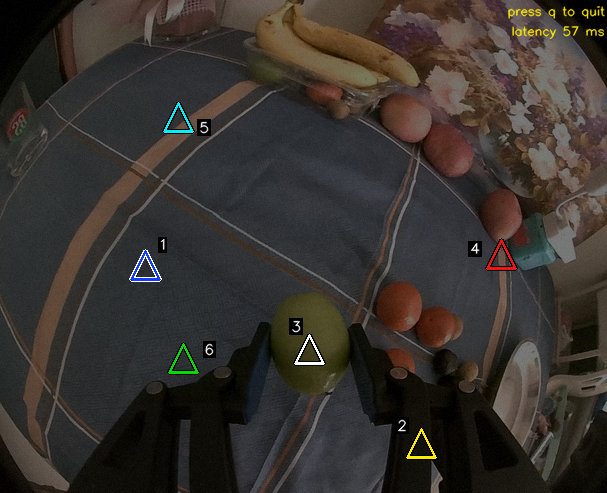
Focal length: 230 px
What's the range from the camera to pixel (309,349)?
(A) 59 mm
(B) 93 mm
B
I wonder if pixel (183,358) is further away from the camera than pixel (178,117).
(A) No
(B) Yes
A
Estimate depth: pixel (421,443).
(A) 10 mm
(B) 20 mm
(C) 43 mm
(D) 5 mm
C
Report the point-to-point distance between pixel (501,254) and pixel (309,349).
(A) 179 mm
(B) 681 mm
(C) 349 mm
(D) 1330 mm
C
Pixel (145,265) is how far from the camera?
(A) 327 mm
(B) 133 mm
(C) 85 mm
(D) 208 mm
B
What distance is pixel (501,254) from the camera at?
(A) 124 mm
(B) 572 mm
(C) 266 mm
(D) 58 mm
C
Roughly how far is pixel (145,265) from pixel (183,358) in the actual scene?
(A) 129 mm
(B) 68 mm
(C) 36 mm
B
